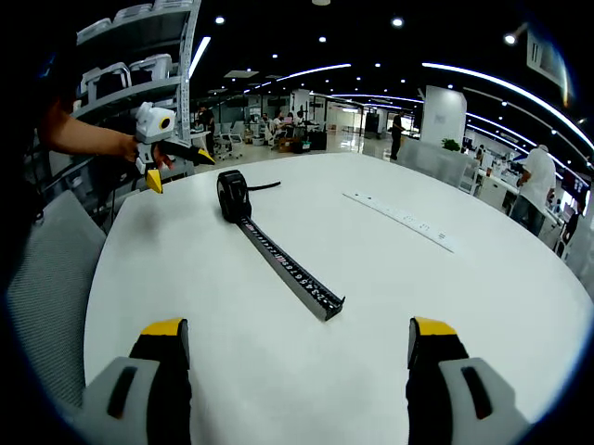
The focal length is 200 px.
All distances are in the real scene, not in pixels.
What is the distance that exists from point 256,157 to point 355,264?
4.402 metres

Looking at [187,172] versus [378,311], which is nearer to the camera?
[378,311]

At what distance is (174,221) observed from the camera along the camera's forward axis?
348 millimetres

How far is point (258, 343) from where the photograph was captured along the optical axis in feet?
0.535

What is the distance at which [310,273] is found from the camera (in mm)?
249

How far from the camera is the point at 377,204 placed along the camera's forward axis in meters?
0.443

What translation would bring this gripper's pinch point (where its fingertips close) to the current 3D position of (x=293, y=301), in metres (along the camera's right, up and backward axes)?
(-0.012, -0.019, -0.084)

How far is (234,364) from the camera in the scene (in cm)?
14.0

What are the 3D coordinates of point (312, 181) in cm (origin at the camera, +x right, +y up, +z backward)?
(3.4, 14.1, -55.9)

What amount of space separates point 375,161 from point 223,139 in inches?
168.49

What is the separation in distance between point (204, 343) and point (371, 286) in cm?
20.3

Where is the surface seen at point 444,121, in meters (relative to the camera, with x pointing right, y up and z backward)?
(3.602, 2.711, -3.370)

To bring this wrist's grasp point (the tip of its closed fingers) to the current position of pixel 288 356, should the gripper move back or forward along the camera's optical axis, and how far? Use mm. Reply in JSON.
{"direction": "forward", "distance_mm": 28}

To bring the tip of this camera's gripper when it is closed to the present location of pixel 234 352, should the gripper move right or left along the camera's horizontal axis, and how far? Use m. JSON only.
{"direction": "left", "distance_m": 0.066}

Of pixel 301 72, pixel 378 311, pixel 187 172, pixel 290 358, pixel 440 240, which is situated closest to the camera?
pixel 290 358

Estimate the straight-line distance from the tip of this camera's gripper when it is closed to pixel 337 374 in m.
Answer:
0.074

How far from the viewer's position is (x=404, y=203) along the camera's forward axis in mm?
462

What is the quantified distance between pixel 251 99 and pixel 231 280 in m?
6.611

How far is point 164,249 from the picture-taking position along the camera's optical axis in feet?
0.882

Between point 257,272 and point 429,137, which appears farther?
point 429,137

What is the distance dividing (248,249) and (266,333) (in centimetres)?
14.0

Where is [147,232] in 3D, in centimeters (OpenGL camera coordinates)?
(-31.1, -0.5, -30.9)

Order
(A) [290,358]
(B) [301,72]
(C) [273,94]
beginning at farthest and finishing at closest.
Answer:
(C) [273,94] > (B) [301,72] > (A) [290,358]

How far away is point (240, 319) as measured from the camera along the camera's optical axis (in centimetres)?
18.4

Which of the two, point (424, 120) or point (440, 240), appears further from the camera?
point (424, 120)

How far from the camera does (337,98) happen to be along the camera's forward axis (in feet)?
16.570

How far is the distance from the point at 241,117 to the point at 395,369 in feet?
21.701
